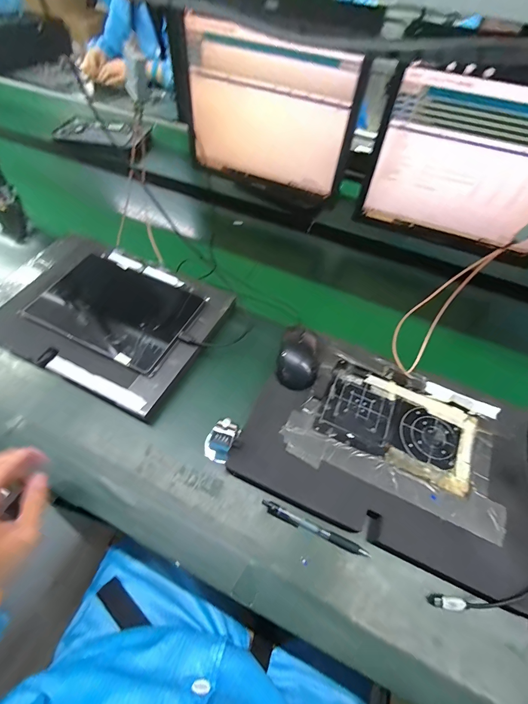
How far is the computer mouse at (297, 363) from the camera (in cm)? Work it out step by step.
Opposite edges: (297, 326), (297, 391)
Actual size parallel to the image plane ≈ 10.1 cm
Apparent size = 391 - 326 = 65 px
Focal length ≈ 320 px
Depth = focal length · actual size / apparent size = 320 · 10.1 / 65 = 49.7 cm
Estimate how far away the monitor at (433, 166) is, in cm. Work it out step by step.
Opposite edges: (467, 59), (467, 250)
Actual size parallel to the image plane ≈ 33.6 cm
Apparent size = 250 - 59 = 191 px
Depth = focal length · actual size / apparent size = 320 · 33.6 / 191 = 56.3 cm
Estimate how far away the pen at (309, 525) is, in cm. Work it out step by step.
Opposite edges: (262, 504), (369, 556)
Actual size parallel to the image plane ≈ 15.0 cm
Apparent size = √((369 - 262)² + (556 - 504)²) = 119 px
Depth = focal length · actual size / apparent size = 320 · 15.0 / 119 = 40.3 cm
